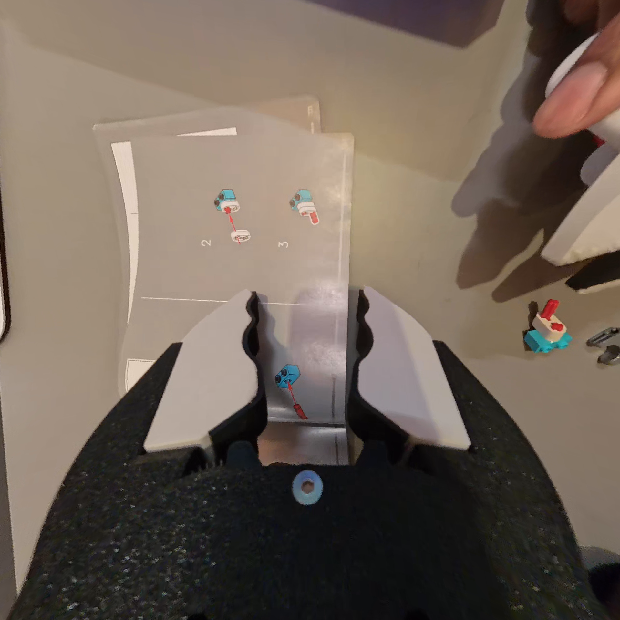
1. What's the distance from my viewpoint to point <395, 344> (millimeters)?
91
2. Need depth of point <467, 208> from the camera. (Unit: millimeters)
141
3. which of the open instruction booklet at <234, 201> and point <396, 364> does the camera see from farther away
open instruction booklet at <234, 201>
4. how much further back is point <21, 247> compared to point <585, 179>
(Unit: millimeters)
54
